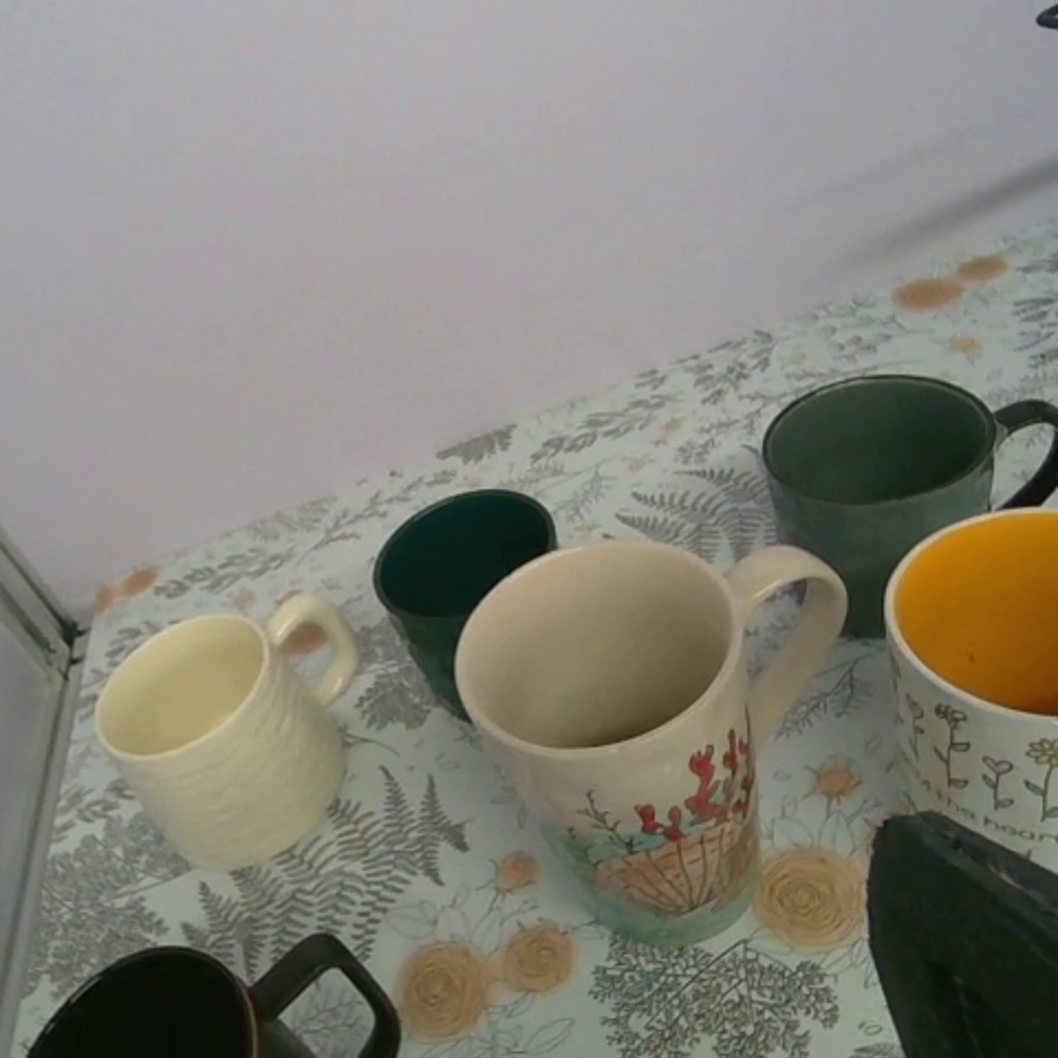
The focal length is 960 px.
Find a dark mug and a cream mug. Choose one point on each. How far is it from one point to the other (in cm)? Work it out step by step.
Dark mug: at (884, 441), depth ≈ 44.5 cm
Cream mug: at (618, 710), depth ≈ 36.3 cm
Offset across the image ≈ 18.1 cm
Depth offset = 44.5 − 36.3 = 8.2 cm
Distance = √(offset across the image² + depth offset²) = √(18.1² + 8.2²) = 19.9 cm
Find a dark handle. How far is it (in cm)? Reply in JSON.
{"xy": [320, 953], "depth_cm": 32.1}
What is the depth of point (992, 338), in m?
0.565
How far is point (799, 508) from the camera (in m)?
0.403
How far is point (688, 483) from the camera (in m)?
0.562
